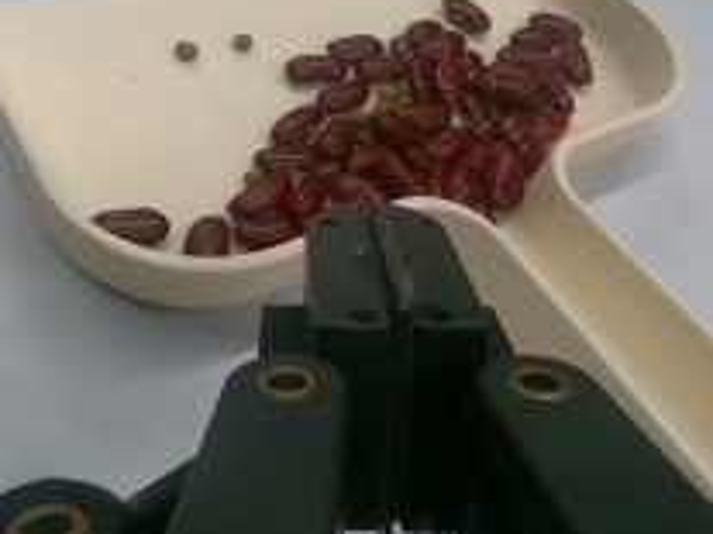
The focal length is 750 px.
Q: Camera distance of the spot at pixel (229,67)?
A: 188 millimetres
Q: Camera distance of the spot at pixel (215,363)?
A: 143 millimetres
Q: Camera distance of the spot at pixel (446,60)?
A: 197 millimetres
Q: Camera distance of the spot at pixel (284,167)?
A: 168 millimetres
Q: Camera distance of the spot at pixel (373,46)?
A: 197 millimetres
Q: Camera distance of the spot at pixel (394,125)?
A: 177 millimetres
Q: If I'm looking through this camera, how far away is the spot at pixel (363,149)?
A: 176 millimetres
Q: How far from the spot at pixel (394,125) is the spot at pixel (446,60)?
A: 32 millimetres
